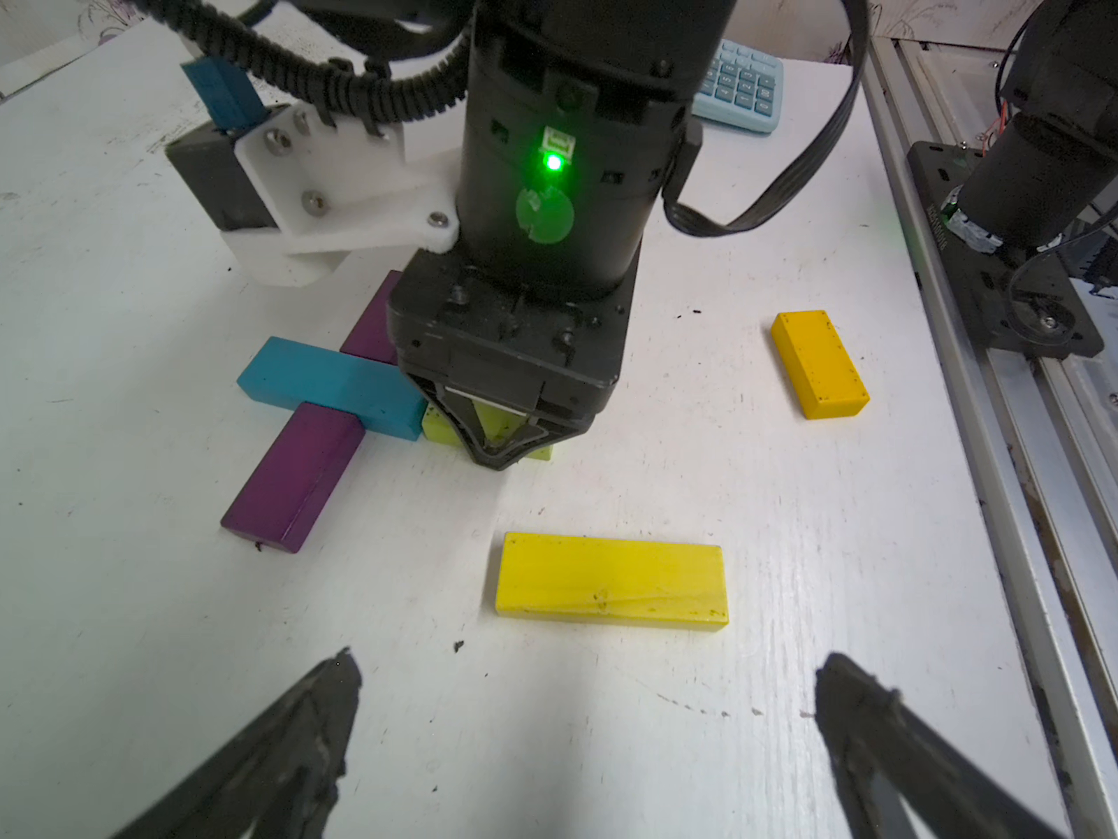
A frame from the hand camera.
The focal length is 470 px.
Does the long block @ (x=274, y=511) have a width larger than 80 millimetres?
No.
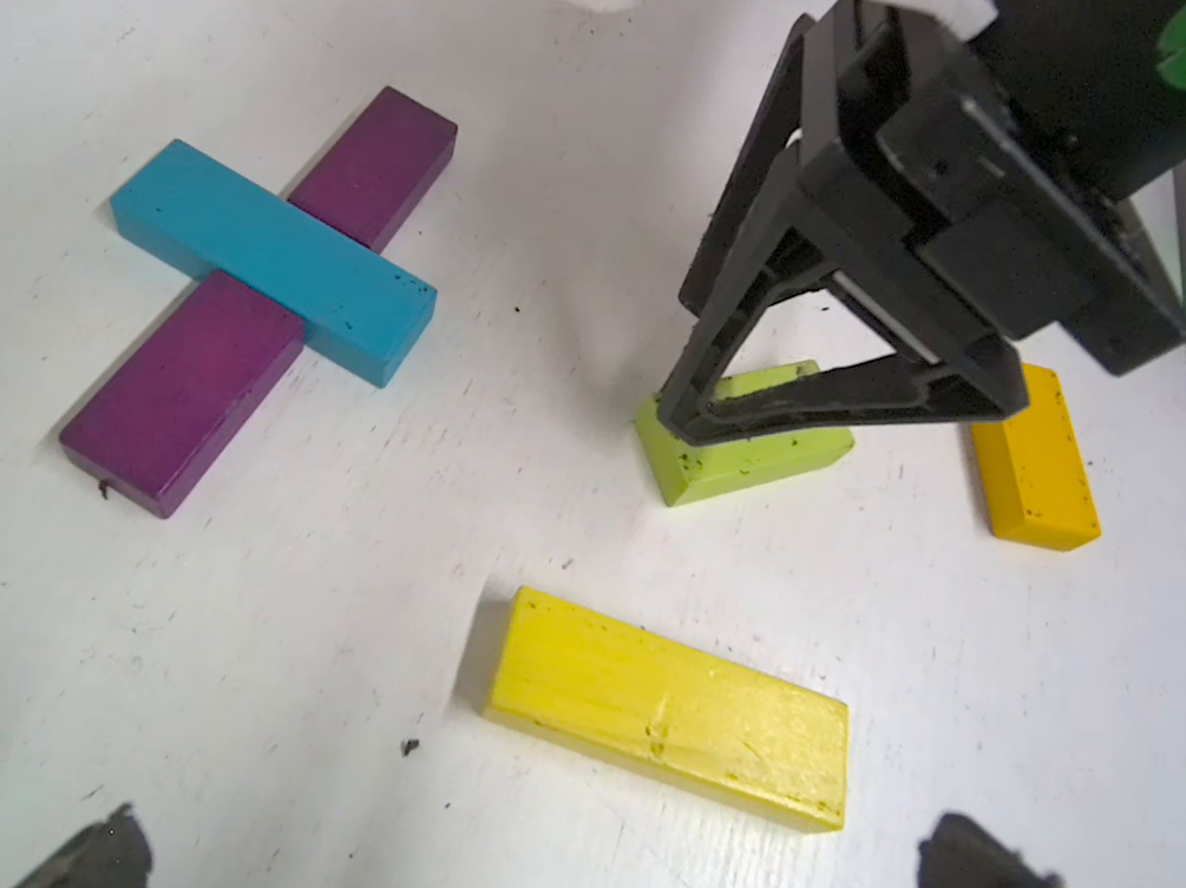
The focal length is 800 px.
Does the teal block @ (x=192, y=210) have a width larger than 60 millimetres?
No.
